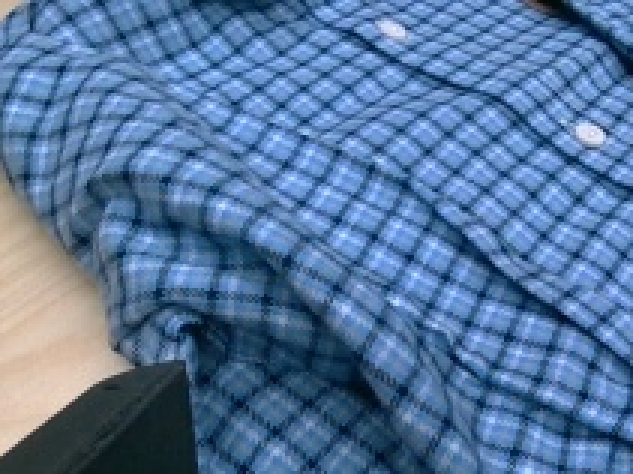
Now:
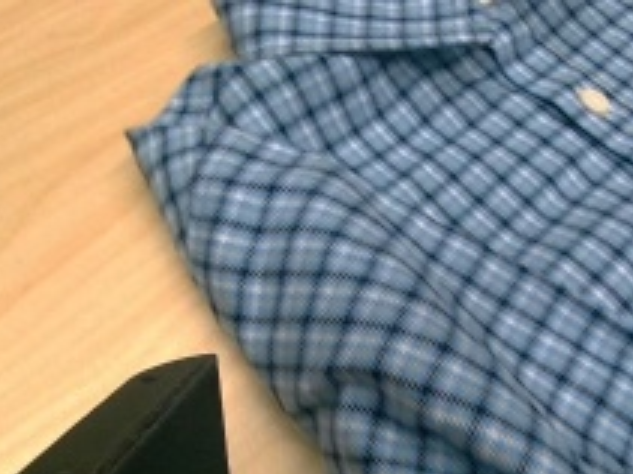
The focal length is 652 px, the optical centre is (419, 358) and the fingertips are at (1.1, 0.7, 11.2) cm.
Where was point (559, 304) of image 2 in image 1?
[338, 164]
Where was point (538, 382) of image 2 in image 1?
[314, 222]
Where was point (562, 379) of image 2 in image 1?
[338, 220]
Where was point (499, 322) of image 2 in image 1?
[280, 179]
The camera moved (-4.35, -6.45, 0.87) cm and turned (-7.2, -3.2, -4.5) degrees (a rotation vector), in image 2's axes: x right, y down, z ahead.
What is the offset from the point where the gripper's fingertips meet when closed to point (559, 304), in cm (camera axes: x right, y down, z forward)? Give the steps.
In image 1: (338, 164)
Lens distortion: small
Without the rotation = (338, 164) rotated by (7.2, 3.2, 4.5) degrees = (391, 67)
Shift in y = 67 − 304 = -237 px
Pixels from centre = 67 − 358 = -291 px
Depth = (focal length × move down − pixels from centre × move ahead) ÷ shift = (652 × (-6.45) − (-291) × 0.87) ÷ (-237) = (-4205.4 − (-253.17)) ÷ (-237) = -3952.23 ÷ (-237) = 16.7 cm
Right of the camera = (x − centre x) × depth ÷ focal length = (559 − 419) × 16.7 ÷ 652 = 3.6 cm
Down from the camera = (y − centre y) × depth ÷ focal length = (304 − 358) × 16.7 ÷ 652 = -1.4 cm
Offset = (right, down, depth) − fingertips = (3.6, -1.4, 16.7) − (1.1, 0.7, 11.2) = (2.5, -2.1, 5.5) cm
Would closing now pinch that exact spot? no
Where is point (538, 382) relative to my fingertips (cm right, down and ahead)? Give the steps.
In image 1: (314, 222)
Lens distortion: small
Without the rotation = (314, 222) rotated by (7.2, 3.2, 4.5) degrees = (363, 128)
Shift in y = 128 − 382 = -254 px
Pixels from centre = 128 − 358 = -230 px
Depth = (focal length × move down − pixels from centre × move ahead) ÷ shift = (652 × (-6.45) − (-230) × 0.87) ÷ (-254) = (-4205.4 − (-200.1)) ÷ (-254) = -4005.3 ÷ (-254) = 15.8 cm
Right of the camera = (x − centre x) × depth ÷ focal length = (538 − 419) × 15.8 ÷ 652 = 2.9 cm
Down from the camera = (y − centre y) × depth ÷ focal length = (382 − 358) × 15.8 ÷ 652 = 0.6 cm
Offset = (right, down, depth) − fingertips = (2.9, 0.6, 15.8) − (1.1, 0.7, 11.2) = (1.8, -0.1, 4.6) cm
Would closing now pinch that exact spot? no
